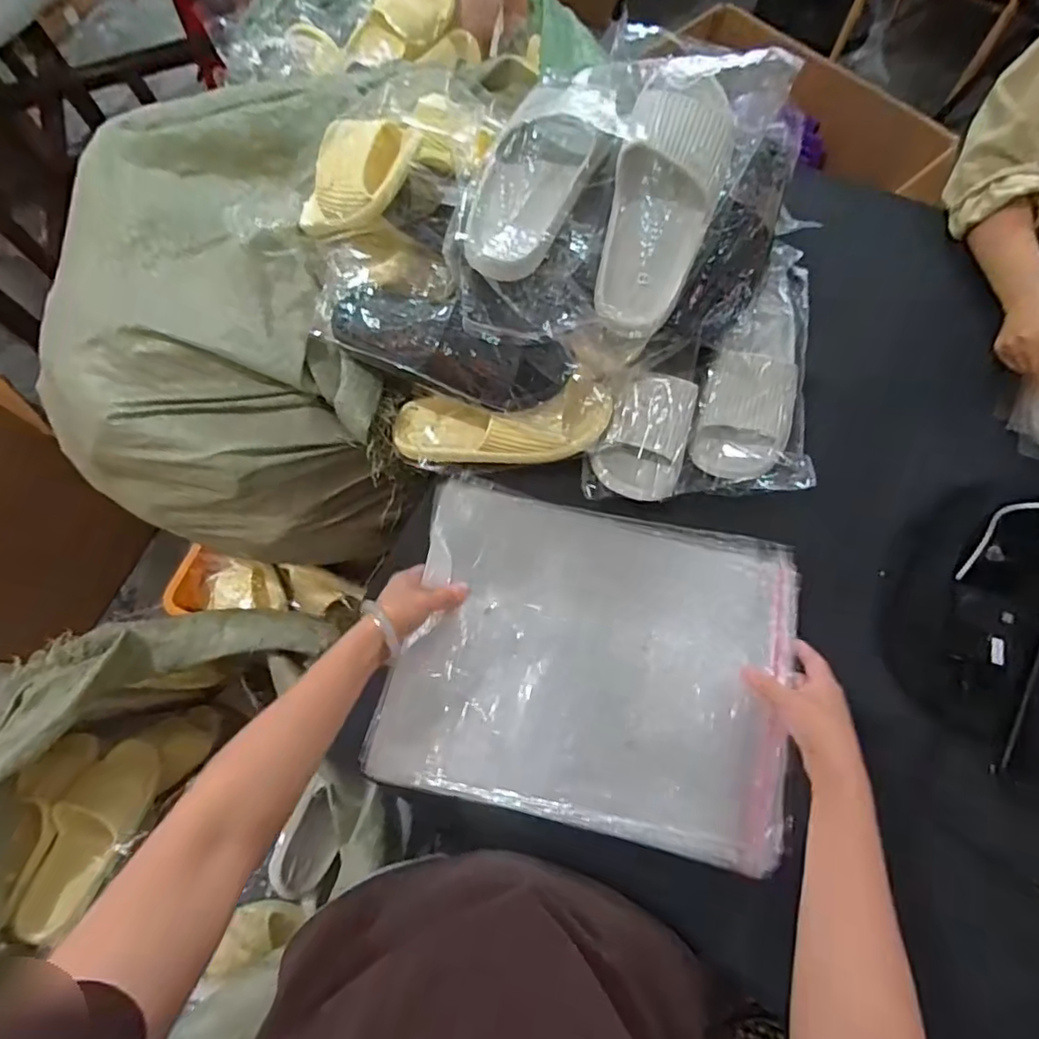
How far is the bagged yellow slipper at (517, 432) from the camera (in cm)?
65.3
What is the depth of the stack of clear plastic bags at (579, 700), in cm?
57.4
